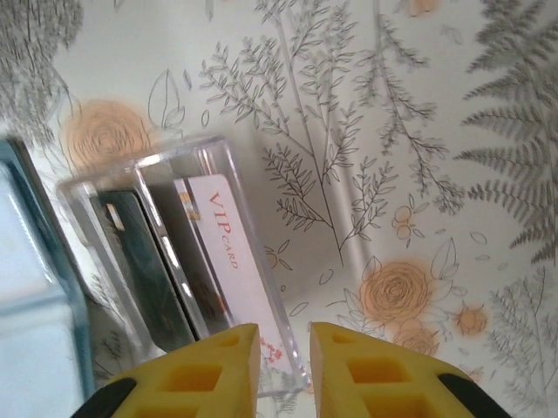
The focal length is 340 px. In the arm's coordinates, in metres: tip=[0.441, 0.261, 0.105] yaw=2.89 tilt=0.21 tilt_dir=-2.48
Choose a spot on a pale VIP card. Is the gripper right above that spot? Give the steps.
Pale VIP card: at (220, 224)
Spot straight below the gripper: (260, 232)
Gap right in the image ≈ -0.018 m
Gap up in the image ≈ 0.021 m
Image right, in the arm's axes = (cos(yaw), sin(yaw)) = (cos(2.89), sin(2.89)) = (-0.969, 0.249)
Image up, in the arm's axes = (-sin(yaw), cos(yaw)) = (-0.249, -0.969)
Move = gap right · image right + gap up · image up = -0.018 · (-0.969, 0.249) + 0.021 · (-0.249, -0.969) = (0.012, -0.025) m
Goal = tip + move = (0.441, 0.261) + (0.012, -0.025) = (0.453, 0.236) m
Length of the move = √(0.012² + (-0.025)²) = 0.028 m
Lined up (within 0.02 m)? 0.028 ≥ 0.02, so no
